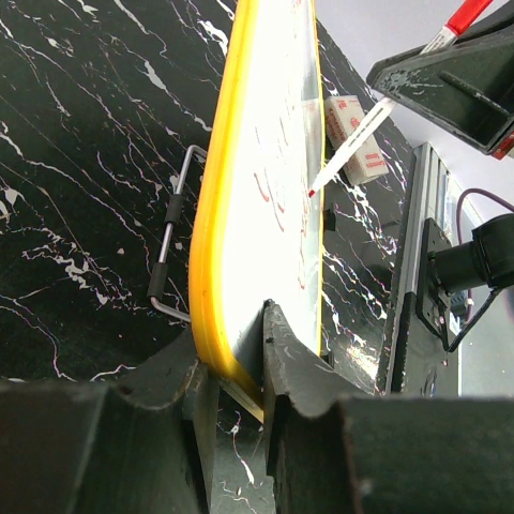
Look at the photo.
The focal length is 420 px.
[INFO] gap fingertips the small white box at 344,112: 17.6 inches
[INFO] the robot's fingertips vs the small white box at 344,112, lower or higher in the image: lower
